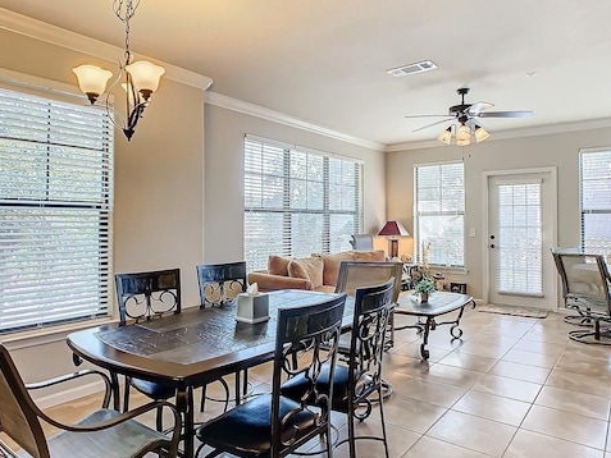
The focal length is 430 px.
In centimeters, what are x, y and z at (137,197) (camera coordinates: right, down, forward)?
(-143, -27, 362)

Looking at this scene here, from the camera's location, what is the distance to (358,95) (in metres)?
4.69

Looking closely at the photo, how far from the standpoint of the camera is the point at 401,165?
7802 millimetres

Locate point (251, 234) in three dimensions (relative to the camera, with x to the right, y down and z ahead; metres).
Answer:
(-0.67, 0.07, 5.30)

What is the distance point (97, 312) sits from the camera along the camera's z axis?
341 cm

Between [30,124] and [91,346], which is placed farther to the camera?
[30,124]

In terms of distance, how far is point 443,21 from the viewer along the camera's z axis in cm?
294

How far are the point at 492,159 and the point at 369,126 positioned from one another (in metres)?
2.16

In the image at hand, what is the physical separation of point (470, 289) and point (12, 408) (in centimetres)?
678

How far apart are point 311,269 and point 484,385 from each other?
2.47m

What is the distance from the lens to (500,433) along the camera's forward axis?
2.74 meters

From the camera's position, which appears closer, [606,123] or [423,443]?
[423,443]

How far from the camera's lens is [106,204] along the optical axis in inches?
135

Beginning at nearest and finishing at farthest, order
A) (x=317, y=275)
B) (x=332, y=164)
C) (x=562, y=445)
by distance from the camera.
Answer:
(x=562, y=445), (x=317, y=275), (x=332, y=164)

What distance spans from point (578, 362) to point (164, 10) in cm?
463

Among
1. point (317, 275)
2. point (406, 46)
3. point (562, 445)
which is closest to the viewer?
point (562, 445)

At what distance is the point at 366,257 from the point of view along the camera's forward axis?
621 centimetres

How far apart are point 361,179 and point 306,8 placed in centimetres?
472

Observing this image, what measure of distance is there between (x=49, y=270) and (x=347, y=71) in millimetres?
2978

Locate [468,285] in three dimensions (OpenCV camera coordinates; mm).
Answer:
(2669, 928, 7098)

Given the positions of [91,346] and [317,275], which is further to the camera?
[317,275]

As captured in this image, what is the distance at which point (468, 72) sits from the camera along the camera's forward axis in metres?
3.97

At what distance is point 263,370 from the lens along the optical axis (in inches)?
155
